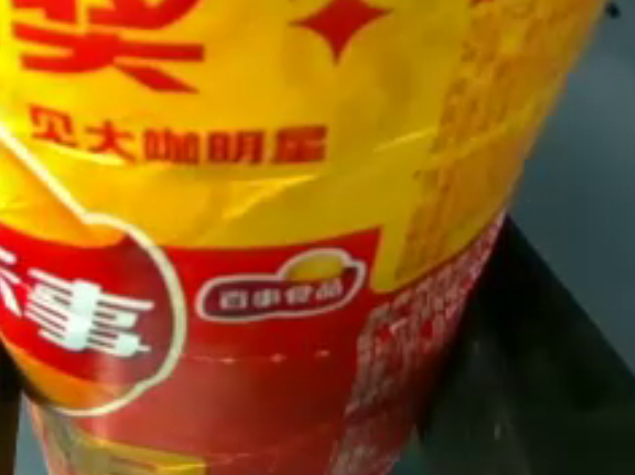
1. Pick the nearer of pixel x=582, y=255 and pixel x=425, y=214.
pixel x=425, y=214
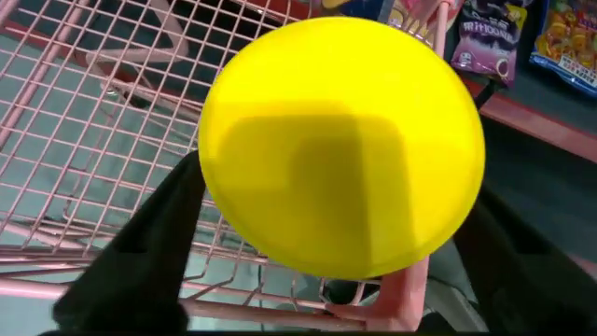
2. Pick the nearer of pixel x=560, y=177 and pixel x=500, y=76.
pixel x=500, y=76
